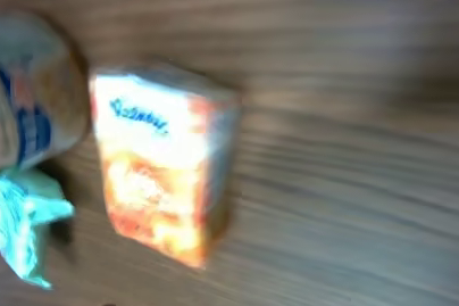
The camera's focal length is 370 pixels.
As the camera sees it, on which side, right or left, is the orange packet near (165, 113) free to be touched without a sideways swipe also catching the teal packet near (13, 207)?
Right.

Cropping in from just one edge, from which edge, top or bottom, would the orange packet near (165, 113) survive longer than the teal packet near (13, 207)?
Bottom.

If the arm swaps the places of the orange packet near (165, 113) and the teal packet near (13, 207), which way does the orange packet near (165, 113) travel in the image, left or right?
Left.

